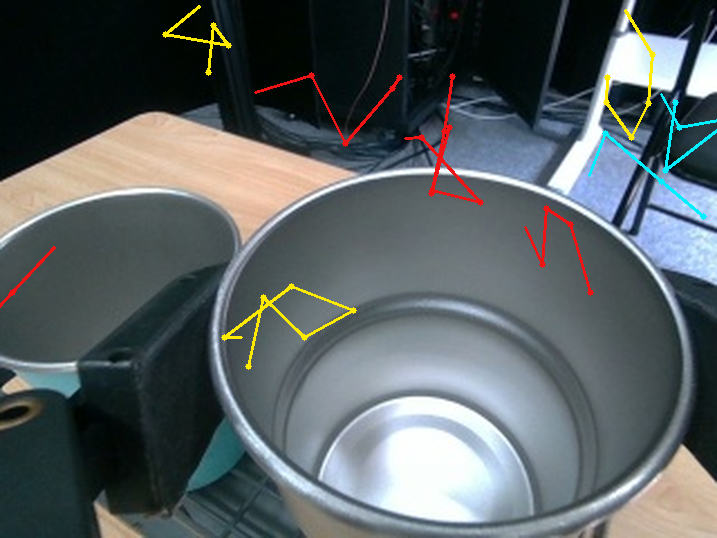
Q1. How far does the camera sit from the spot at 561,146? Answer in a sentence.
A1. The camera sees the spot at 561,146 at a depth of 68 inches.

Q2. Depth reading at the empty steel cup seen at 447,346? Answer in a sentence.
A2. The camera sees the empty steel cup seen at 447,346 at a depth of 5 inches.

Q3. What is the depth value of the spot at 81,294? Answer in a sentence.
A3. Looking through the camera, the spot at 81,294 is about 8 inches away.

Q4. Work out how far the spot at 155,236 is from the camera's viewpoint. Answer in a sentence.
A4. The spot at 155,236 has a depth from the camera of 8 inches.

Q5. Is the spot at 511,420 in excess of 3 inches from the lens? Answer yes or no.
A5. Yes.

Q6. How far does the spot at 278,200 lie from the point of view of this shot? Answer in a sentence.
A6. The distance between the lens and the spot at 278,200 is 18 inches.

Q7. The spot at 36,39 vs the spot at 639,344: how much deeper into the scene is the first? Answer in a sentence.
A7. The range offset of the spot at 36,39 beyond the spot at 639,344 is 42 inches.

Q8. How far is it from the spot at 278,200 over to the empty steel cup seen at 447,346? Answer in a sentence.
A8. In the real scene, the spot at 278,200 and the empty steel cup seen at 447,346 are separated by 14 inches, point to point.

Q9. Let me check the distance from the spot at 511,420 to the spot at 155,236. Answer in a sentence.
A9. The distance from the spot at 511,420 to the spot at 155,236 is 6 inches.

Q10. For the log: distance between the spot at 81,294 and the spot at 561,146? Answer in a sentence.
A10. The spot at 81,294 and the spot at 561,146 are 71 inches apart.

